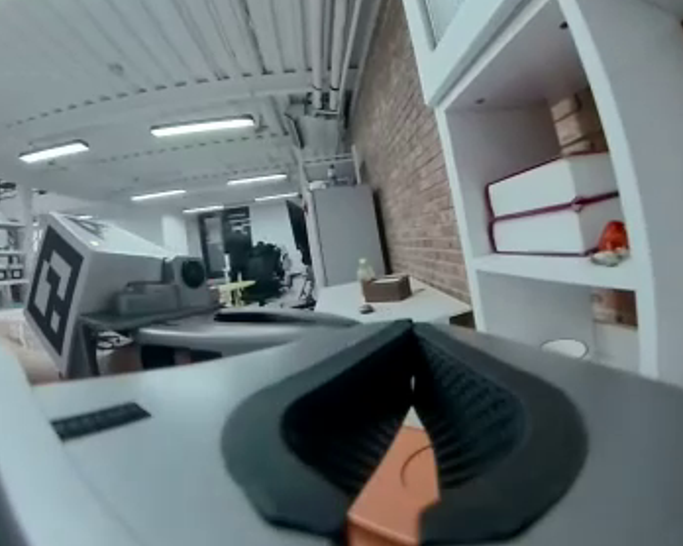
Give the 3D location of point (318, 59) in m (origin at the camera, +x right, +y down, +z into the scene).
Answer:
(-0.263, -1.672, 2.010)

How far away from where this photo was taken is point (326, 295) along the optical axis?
190.0 centimetres

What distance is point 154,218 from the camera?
13.785 feet

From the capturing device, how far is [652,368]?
0.486ft

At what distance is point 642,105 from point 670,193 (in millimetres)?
72

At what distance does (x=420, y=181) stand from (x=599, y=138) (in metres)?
1.058

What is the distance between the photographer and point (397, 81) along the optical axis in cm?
139.1

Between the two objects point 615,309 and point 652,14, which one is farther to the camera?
point 615,309

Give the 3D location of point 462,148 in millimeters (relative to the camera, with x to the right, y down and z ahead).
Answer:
(174, -178, 380)

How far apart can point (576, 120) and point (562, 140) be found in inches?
2.23

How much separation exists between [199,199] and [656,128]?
15.541ft

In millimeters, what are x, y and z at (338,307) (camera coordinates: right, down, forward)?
(-16, 169, 1532)

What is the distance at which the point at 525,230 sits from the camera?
31.6 centimetres

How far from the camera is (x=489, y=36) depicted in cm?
21.0

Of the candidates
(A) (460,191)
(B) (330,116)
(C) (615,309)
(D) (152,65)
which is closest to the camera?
(A) (460,191)

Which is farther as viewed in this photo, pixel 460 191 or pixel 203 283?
pixel 460 191

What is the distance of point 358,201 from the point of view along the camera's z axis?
7.952 feet

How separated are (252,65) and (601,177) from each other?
3.213 meters

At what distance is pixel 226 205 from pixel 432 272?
3.478 metres

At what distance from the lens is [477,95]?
0.320 m

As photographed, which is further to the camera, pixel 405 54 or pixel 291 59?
pixel 291 59

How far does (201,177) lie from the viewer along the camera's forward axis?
4.089 metres

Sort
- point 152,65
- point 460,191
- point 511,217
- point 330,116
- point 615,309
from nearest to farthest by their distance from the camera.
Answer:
point 511,217 → point 460,191 → point 615,309 → point 152,65 → point 330,116
